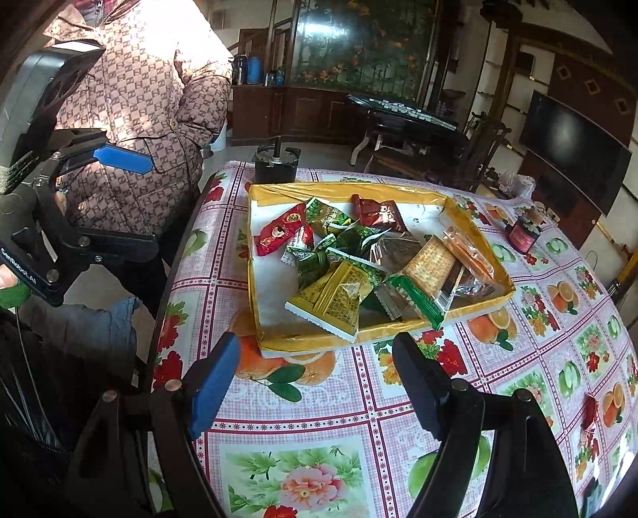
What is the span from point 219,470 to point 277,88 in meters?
2.893

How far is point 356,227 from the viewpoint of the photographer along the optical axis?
24.0 centimetres

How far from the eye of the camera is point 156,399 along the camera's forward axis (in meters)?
0.061

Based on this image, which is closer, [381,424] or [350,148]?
[381,424]

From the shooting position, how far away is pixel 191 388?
2.73 inches

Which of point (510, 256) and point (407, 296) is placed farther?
point (510, 256)

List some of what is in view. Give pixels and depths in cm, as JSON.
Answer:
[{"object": "shallow yellow-rimmed tray", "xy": [319, 340], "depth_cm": 16.0}, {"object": "yellow-green packet", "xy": [339, 296], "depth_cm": 16.5}, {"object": "patterned jacket", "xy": [152, 100], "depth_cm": 28.2}, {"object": "black motor", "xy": [275, 167], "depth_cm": 28.1}, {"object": "orange packet", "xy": [467, 252], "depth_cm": 19.7}, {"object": "dark jar", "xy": [522, 235], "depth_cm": 32.6}]

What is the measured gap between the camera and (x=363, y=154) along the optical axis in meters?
2.459

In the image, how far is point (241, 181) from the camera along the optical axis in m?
0.335

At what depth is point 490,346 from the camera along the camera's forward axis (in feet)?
0.667

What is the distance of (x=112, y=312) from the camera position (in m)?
0.380

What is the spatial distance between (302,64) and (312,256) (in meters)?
2.919

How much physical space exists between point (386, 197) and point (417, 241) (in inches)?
4.07

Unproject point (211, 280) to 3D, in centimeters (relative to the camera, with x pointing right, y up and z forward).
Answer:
(-9.3, -1.0, 20.5)

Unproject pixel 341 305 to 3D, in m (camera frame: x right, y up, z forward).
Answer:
(0.017, -0.024, 0.163)

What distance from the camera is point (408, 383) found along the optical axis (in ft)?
0.284

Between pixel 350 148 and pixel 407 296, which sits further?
pixel 350 148

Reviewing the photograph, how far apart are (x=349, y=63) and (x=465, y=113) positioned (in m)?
1.579
